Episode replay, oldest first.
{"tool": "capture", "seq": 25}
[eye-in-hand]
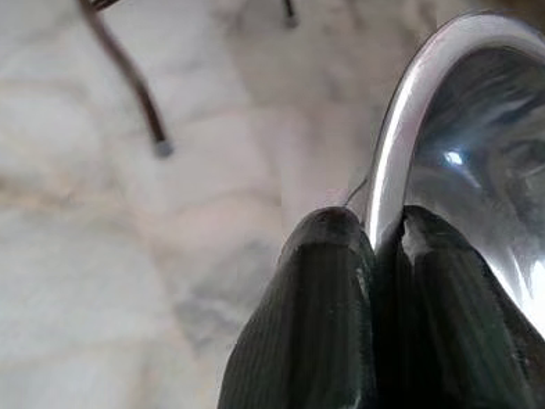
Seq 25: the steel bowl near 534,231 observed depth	19.4 cm.
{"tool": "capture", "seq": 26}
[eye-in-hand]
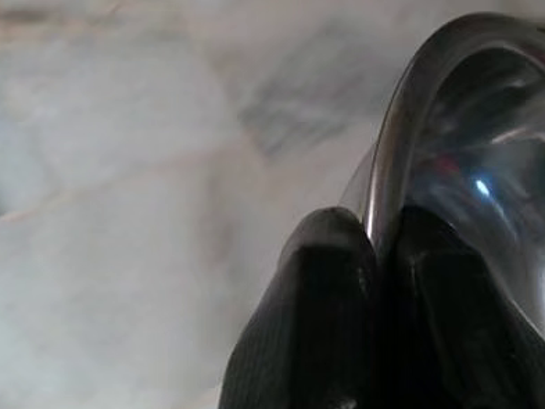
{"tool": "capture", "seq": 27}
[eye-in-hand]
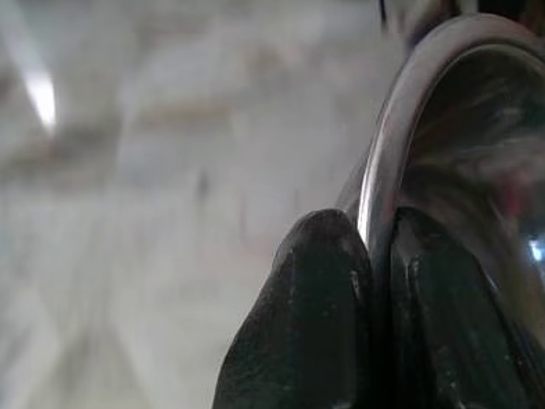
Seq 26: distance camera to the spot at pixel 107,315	68.5 cm.
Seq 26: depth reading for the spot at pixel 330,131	73.9 cm.
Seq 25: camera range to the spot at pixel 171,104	99.2 cm.
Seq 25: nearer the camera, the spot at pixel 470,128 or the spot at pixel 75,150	The spot at pixel 470,128.
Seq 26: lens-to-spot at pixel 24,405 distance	66.8 cm.
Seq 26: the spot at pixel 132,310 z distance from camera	68.5 cm.
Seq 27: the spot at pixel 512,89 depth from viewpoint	15.4 cm.
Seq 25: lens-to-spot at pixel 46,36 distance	94.9 cm.
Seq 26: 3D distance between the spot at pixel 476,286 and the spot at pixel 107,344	66.3 cm.
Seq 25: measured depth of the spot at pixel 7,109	87.1 cm.
